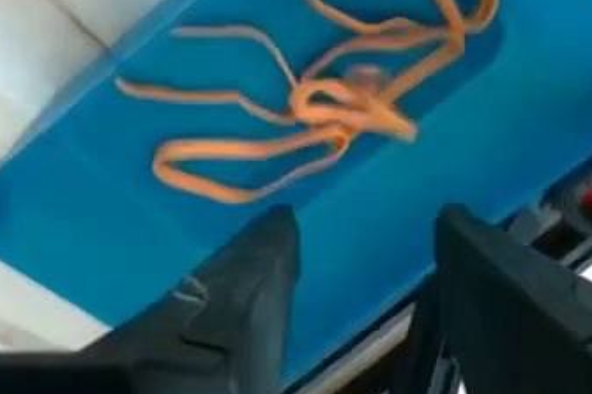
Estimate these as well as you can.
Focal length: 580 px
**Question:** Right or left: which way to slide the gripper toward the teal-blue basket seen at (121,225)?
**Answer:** left

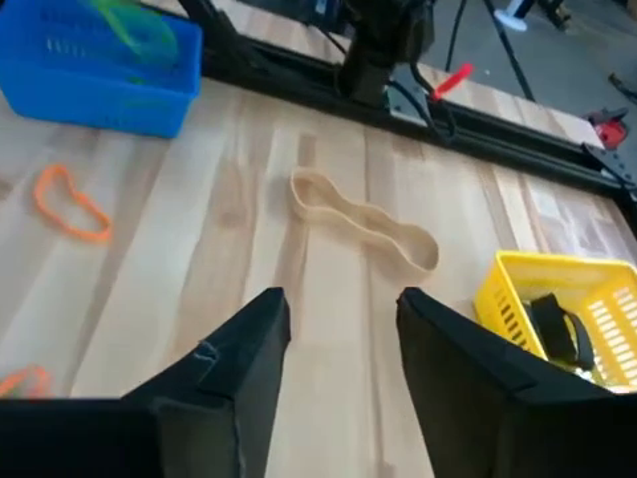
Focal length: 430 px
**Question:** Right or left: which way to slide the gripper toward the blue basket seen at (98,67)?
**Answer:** left

